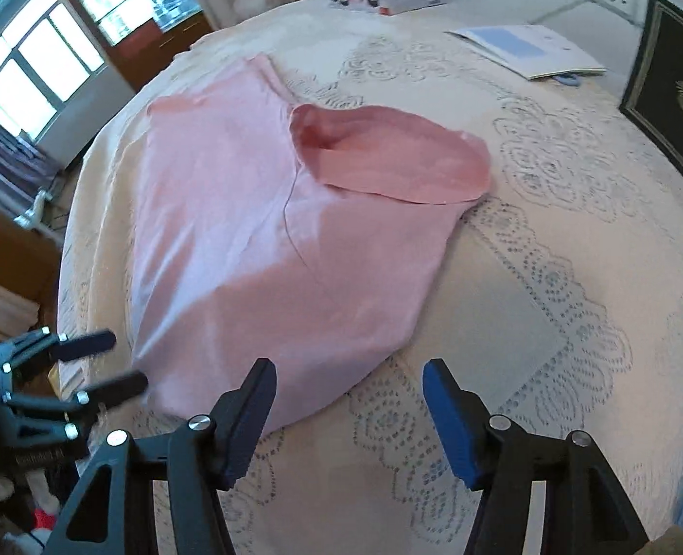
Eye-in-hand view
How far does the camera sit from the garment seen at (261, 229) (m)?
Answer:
around 0.207 m
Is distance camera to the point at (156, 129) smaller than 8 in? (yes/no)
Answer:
no
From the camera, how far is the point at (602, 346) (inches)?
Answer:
around 5.6 in
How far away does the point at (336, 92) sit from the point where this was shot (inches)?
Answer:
around 12.5 in
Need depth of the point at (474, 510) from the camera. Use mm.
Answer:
around 128 mm
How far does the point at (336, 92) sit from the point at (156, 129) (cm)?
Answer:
around 29.1 cm
